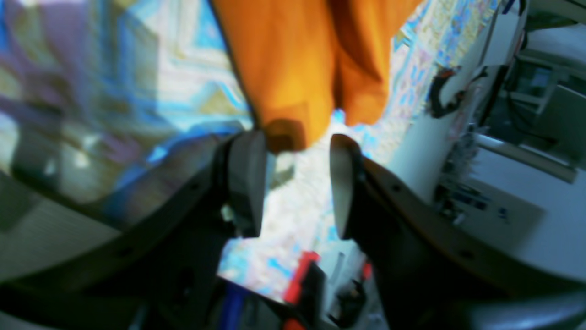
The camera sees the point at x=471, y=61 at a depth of 46 cm.
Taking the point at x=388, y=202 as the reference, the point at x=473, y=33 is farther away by 31 cm.
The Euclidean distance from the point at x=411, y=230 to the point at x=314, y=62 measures 9 cm.
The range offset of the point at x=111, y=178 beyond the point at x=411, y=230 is 3 cm.
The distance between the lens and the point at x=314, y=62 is 13 cm.
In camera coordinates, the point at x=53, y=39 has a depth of 7 cm.
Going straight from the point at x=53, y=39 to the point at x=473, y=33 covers 50 cm.
